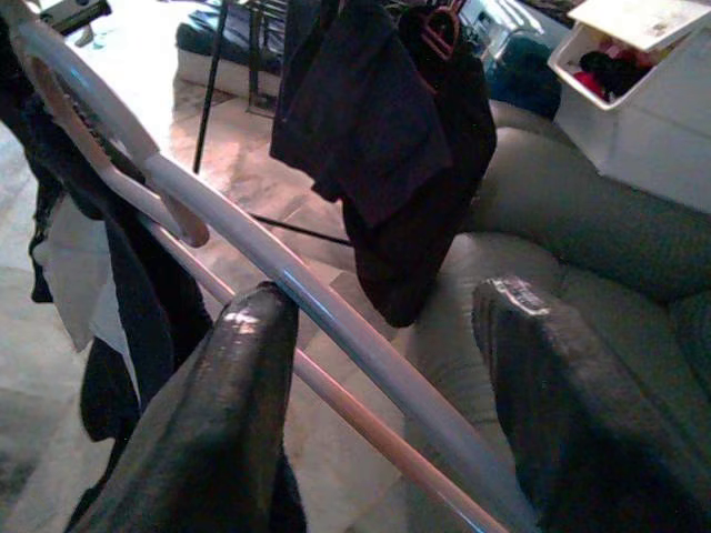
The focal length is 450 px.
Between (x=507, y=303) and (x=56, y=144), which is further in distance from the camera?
(x=56, y=144)

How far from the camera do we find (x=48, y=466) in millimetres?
755

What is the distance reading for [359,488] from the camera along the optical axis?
2.787 ft

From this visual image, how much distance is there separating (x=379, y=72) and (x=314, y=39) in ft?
0.46

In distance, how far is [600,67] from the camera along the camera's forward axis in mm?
912

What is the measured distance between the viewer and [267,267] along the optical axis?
0.317 ft

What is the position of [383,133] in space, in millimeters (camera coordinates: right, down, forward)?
(42, -174, 619)

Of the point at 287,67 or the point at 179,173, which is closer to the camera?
the point at 179,173

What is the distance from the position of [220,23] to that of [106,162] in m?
1.10

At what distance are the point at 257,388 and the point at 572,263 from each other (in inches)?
35.63

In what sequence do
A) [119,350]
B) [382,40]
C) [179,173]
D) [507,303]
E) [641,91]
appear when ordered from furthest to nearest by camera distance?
[641,91] > [382,40] > [119,350] > [179,173] > [507,303]

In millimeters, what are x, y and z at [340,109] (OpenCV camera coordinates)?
(-19, -217, 646)

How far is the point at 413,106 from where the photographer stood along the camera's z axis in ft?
1.91

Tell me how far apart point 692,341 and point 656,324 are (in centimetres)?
6.0

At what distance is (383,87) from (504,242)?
36.9 centimetres

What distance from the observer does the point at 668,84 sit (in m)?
0.72

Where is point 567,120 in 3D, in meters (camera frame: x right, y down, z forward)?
(0.466, -0.304, 0.971)

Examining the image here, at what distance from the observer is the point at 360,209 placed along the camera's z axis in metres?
0.71

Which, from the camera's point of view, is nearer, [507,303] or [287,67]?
[507,303]

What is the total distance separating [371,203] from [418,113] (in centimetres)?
15.6

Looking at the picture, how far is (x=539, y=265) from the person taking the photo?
80.2 centimetres

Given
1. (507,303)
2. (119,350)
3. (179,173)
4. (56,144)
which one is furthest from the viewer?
(119,350)

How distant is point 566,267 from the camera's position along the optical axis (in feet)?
2.78
